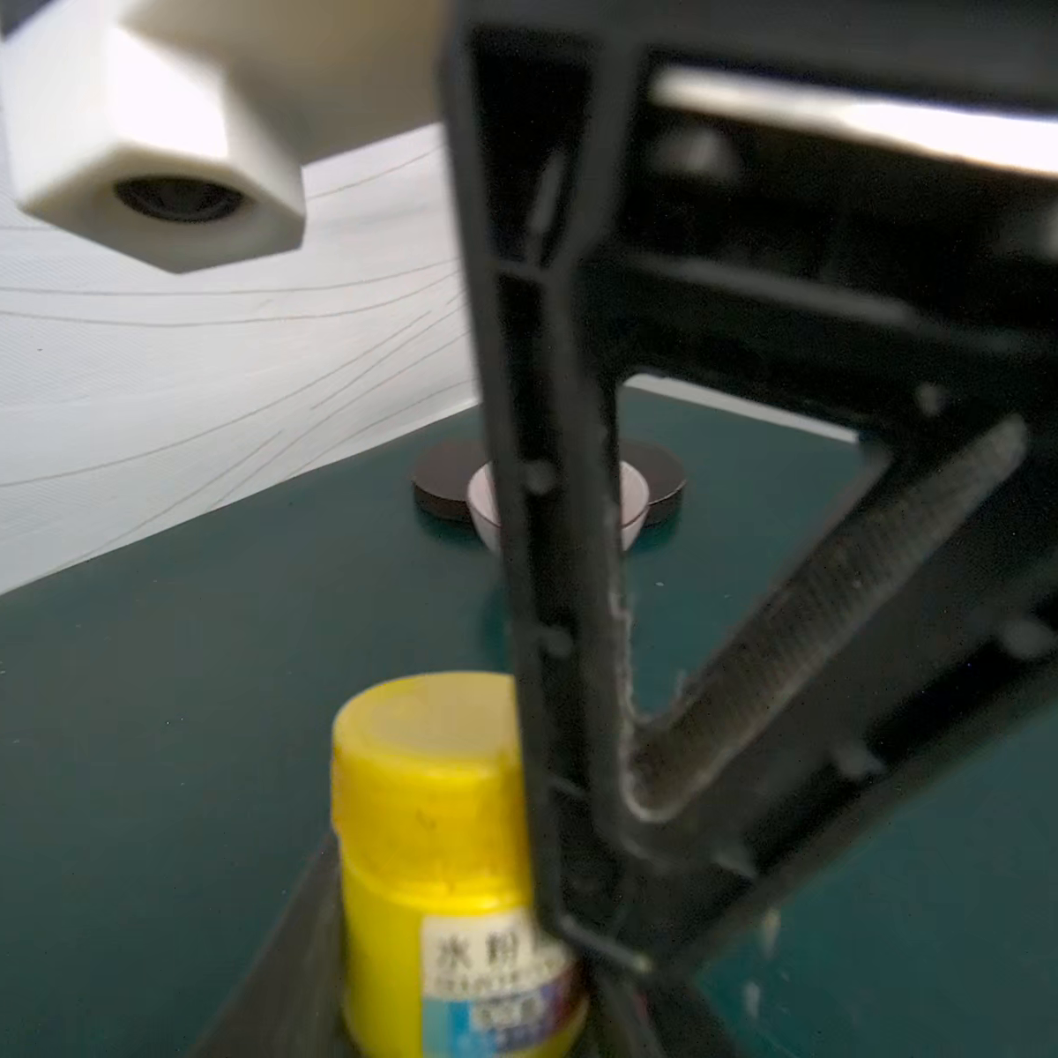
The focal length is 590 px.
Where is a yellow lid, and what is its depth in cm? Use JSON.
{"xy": [428, 802], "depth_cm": 6.6}
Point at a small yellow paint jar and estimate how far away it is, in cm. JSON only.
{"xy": [458, 979], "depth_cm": 6.5}
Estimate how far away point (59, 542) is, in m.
0.43
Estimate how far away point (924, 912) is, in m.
0.21
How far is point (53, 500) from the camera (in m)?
0.42
